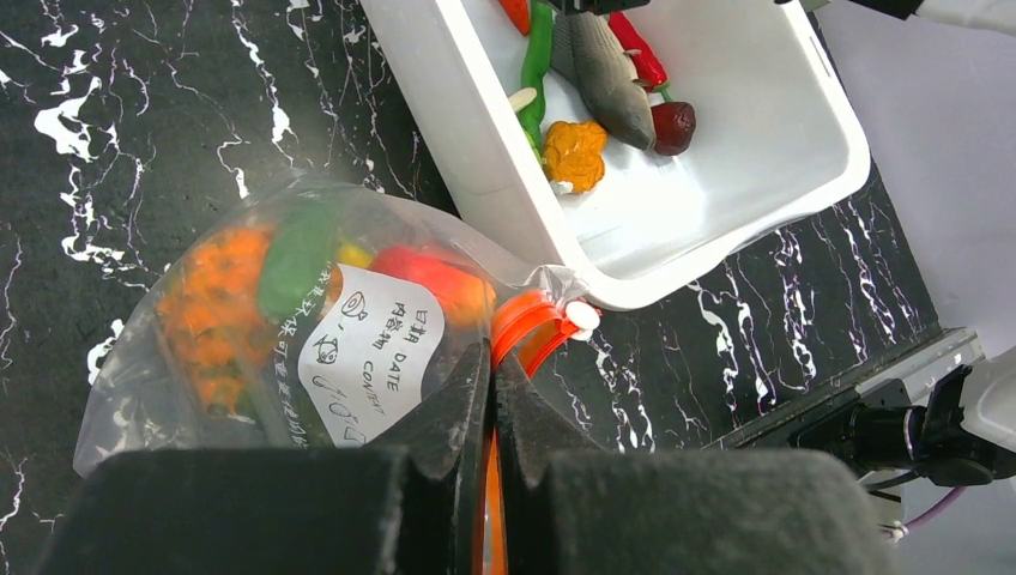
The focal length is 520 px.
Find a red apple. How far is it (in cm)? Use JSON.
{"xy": [671, 113], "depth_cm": 47.6}
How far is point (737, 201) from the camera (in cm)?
48.0
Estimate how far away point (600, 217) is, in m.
0.466
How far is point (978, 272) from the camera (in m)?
0.651
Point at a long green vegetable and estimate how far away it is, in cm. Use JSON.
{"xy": [540, 30], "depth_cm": 46.4}
